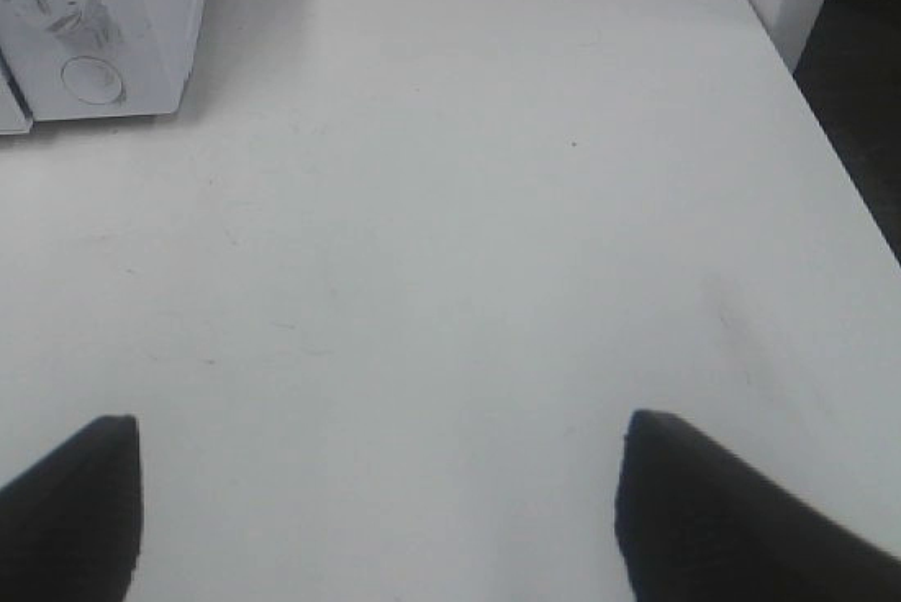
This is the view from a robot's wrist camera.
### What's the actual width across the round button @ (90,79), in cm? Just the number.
3.4

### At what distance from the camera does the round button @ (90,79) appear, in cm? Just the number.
50.1

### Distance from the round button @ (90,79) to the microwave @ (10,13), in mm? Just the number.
56

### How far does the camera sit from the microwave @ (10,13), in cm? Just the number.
46.6

